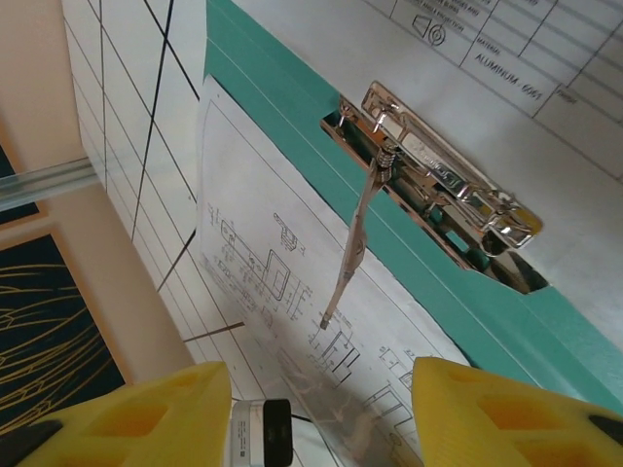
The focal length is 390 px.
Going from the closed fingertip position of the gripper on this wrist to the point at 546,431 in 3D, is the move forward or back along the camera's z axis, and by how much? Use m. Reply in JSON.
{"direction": "back", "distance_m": 0.035}

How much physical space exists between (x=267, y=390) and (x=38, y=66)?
488mm

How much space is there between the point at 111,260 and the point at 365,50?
720mm

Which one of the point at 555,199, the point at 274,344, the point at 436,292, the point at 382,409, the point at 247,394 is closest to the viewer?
the point at 555,199

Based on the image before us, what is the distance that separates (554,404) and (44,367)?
2.547 feet

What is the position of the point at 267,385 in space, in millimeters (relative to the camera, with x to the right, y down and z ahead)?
(-45, 150, 389)

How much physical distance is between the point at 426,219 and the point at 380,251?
3.3 centimetres

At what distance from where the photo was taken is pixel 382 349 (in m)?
0.196

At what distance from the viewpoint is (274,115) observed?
0.189 m

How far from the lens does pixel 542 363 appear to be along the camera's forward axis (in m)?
0.126

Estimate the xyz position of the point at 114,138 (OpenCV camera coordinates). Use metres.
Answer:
(-0.247, -0.124, 0.479)

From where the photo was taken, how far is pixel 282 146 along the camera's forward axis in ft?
0.637

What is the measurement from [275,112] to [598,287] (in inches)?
5.78

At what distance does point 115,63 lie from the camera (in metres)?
0.357

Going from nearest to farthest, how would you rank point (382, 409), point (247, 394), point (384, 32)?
point (384, 32)
point (382, 409)
point (247, 394)

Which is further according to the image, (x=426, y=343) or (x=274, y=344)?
(x=274, y=344)

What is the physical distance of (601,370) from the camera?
0.366 feet

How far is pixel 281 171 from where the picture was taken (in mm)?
203

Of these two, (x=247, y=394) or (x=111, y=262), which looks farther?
(x=111, y=262)

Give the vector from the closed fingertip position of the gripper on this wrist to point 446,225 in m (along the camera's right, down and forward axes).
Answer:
(0.045, -0.039, 0.042)

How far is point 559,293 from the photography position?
11.3 centimetres

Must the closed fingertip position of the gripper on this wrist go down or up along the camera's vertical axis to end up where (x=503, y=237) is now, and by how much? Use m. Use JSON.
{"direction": "up", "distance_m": 0.034}

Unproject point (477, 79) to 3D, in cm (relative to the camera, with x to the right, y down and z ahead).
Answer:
(4.7, -4.4, 10.7)

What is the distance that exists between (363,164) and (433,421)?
0.102m

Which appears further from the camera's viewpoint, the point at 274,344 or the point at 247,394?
the point at 247,394

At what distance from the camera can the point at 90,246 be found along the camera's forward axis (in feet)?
2.351

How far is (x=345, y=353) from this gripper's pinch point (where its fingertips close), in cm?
14.2
